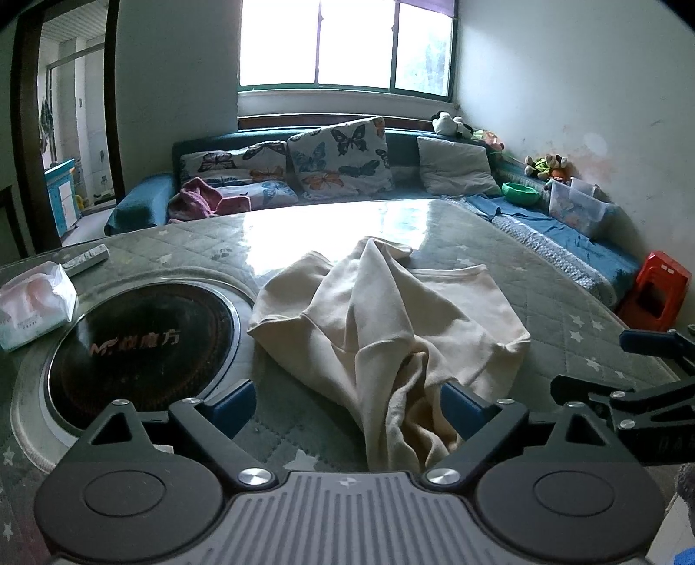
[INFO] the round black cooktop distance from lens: 25.6 centimeters
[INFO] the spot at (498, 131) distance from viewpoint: 213.4 centimeters
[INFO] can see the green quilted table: Yes
